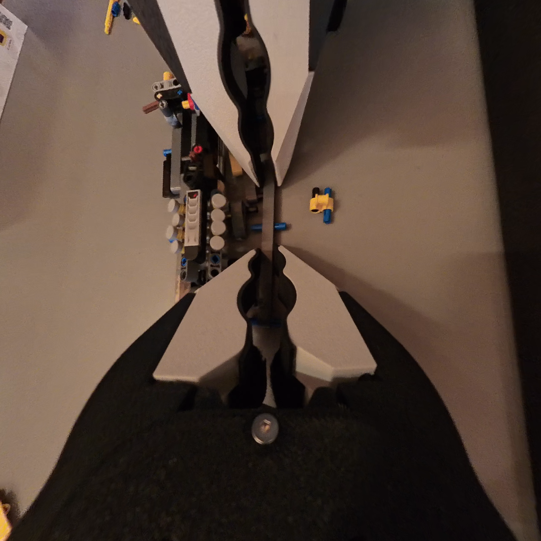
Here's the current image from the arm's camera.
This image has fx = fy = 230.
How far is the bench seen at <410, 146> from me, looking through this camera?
Roughly 0.152 metres from the viewpoint.
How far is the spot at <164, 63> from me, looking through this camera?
Roughly 0.210 metres from the viewpoint.
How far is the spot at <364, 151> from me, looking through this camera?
Roughly 0.158 metres from the viewpoint.
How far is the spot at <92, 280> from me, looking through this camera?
Roughly 0.180 metres from the viewpoint.
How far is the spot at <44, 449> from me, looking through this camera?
Roughly 0.161 metres from the viewpoint.
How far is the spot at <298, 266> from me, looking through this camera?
Roughly 0.112 metres from the viewpoint.
